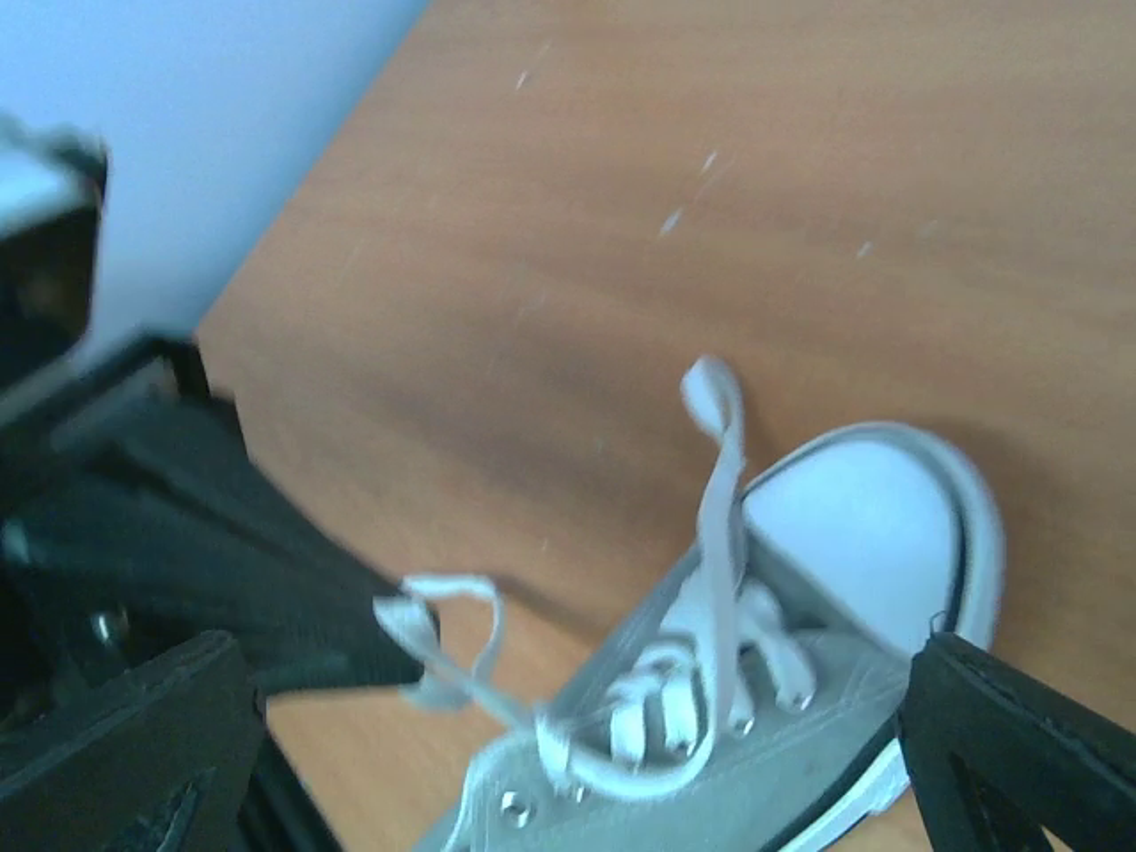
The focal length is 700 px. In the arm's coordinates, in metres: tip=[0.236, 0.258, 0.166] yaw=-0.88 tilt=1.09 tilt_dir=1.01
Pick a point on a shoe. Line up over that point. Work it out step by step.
Shoe: pixel (728, 723)
Spot straight below the gripper: (816, 762)
Error right in the picture ≈ -0.017 m
Error up in the picture ≈ 0.009 m
Picture right, in the arm's axes = (cos(yaw), sin(yaw)) = (cos(-0.88), sin(-0.88)) = (0.637, -0.771)
Picture up, in the arm's axes = (-sin(yaw), cos(yaw)) = (0.771, 0.637)
Move = error right × picture right + error up × picture up = -0.017 × (0.637, -0.771) + 0.009 × (0.771, 0.637) = (-0.004, 0.019) m
Target = tip + move = (0.236, 0.258) + (-0.004, 0.019) = (0.232, 0.277) m
Distance to move = √((-0.004)² + 0.019²) = 0.019 m
Lined up before the move (within 0.02 m)? 0.019 < 0.02, so yes
